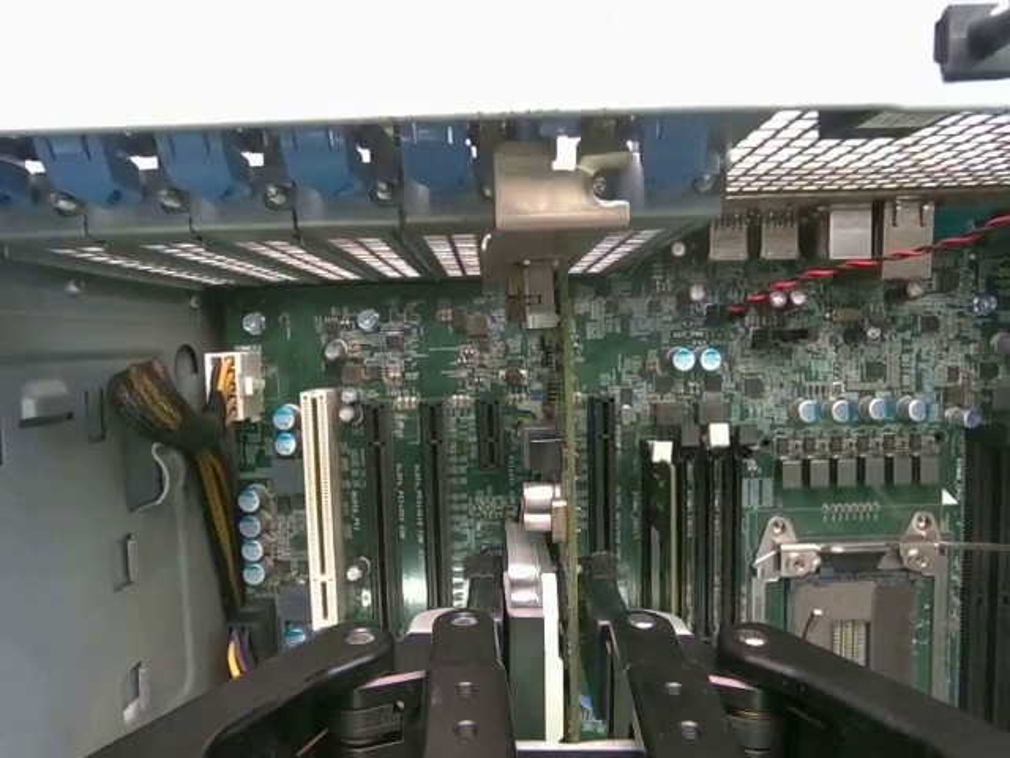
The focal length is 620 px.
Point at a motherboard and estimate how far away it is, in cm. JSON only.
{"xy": [774, 457], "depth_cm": 23.3}
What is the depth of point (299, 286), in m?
0.23
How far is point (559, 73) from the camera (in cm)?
7.7
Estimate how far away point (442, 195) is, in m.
0.12
